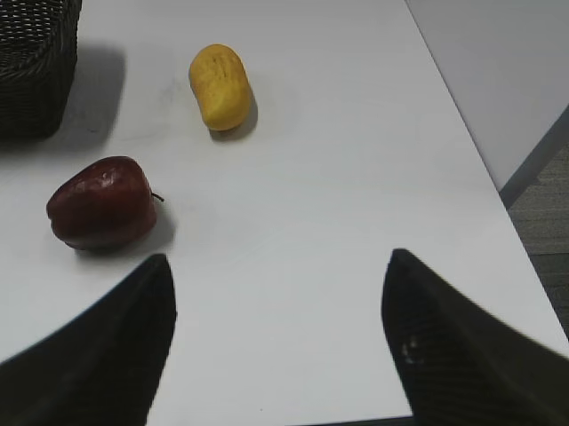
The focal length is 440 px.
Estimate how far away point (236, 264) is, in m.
0.371
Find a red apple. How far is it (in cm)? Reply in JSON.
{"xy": [100, 202], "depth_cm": 33.6}
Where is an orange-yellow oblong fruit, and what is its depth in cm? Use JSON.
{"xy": [220, 86], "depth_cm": 44.3}
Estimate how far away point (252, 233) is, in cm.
39.0
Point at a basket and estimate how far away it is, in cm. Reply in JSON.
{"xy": [36, 62], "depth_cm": 37.3}
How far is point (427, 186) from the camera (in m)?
0.421
